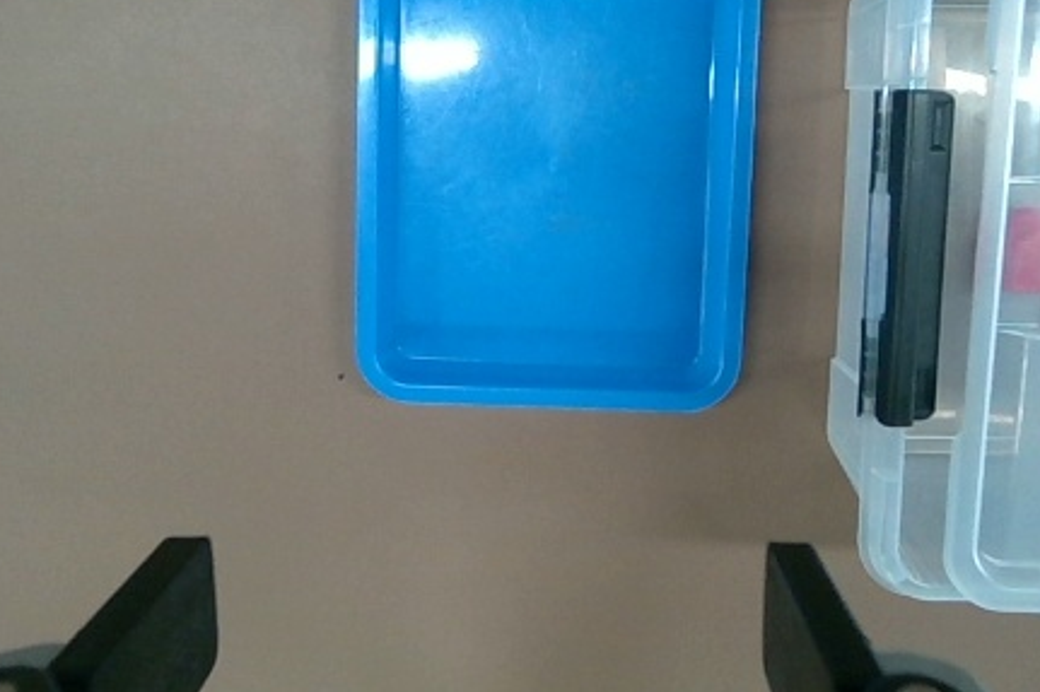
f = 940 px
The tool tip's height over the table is 0.50 meters.
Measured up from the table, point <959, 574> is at 0.17 meters.
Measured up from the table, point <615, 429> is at 0.00 meters.
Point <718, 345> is 0.02 meters above the table.
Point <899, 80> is 0.16 meters above the table.
